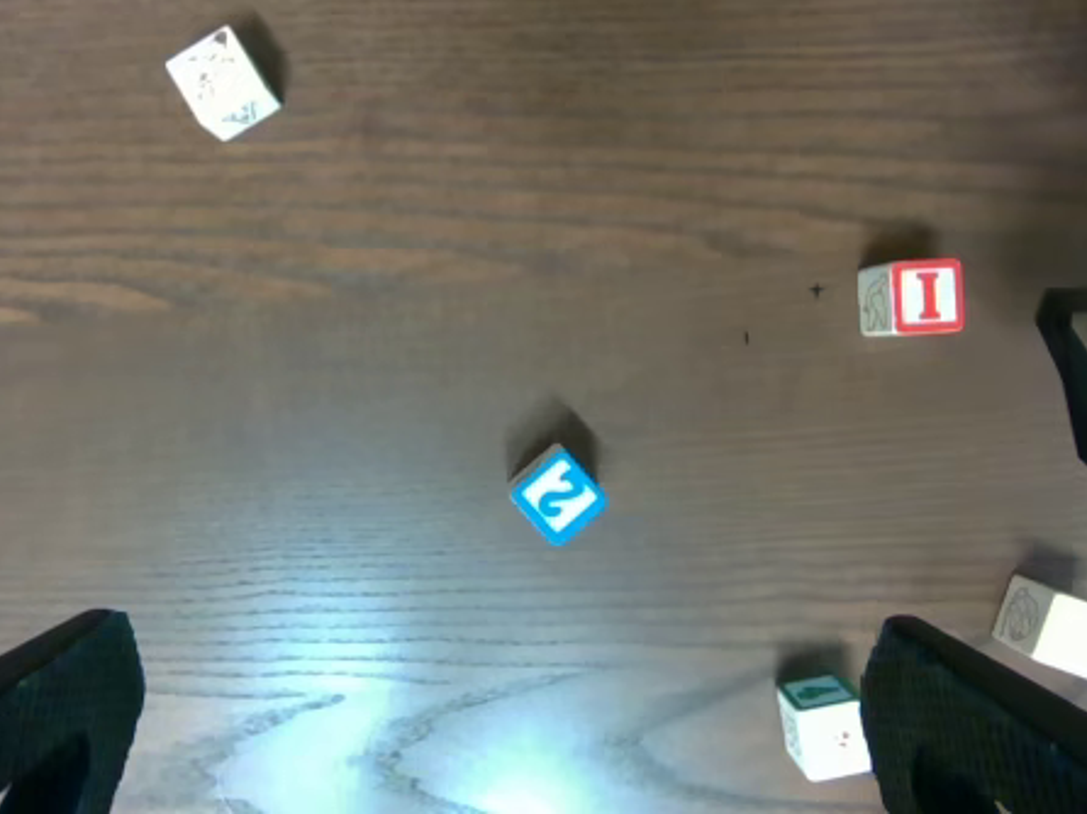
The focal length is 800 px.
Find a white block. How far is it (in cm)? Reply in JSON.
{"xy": [213, 71], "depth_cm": 31.9}
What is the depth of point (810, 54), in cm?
35.2
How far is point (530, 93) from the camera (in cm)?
35.1
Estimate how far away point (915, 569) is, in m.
0.360
